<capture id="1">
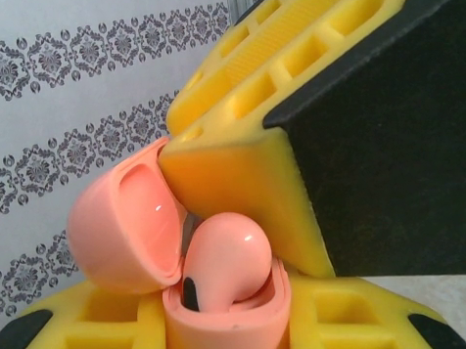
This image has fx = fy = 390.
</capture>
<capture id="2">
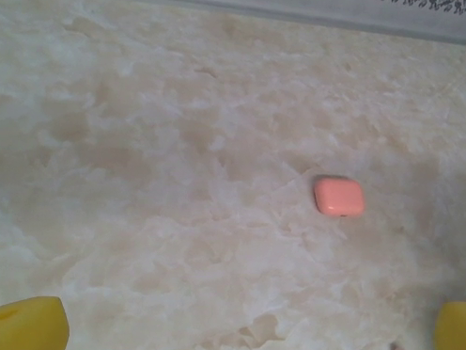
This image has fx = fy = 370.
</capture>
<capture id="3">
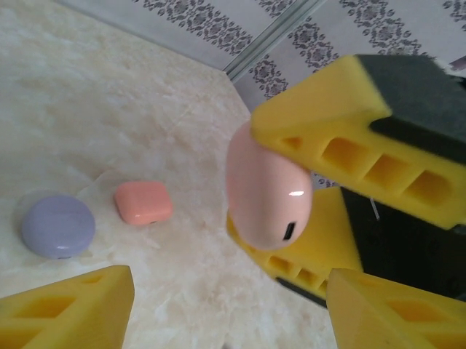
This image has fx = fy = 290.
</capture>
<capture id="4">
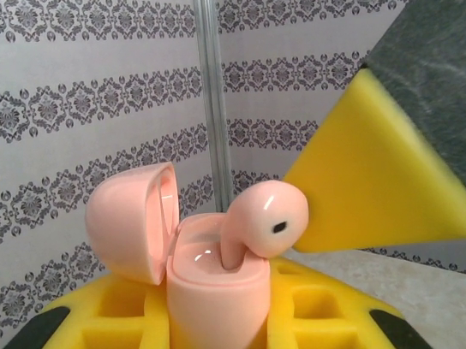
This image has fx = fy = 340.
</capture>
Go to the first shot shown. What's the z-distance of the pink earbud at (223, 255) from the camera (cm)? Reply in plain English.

Around 6.6 centimeters.

